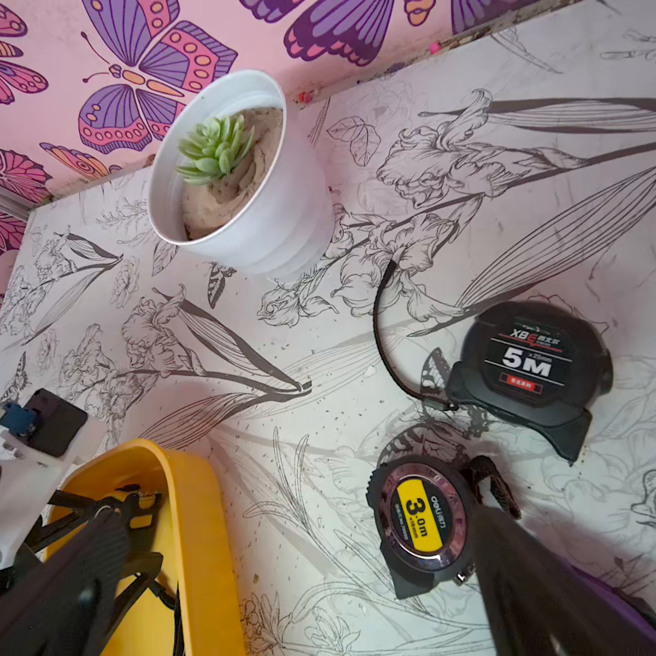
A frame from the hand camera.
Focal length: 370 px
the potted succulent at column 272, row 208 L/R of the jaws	Left
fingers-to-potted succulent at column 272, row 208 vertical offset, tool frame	Up 1.7 in
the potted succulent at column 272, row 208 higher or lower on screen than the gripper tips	Higher
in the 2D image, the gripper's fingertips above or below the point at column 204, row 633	Above
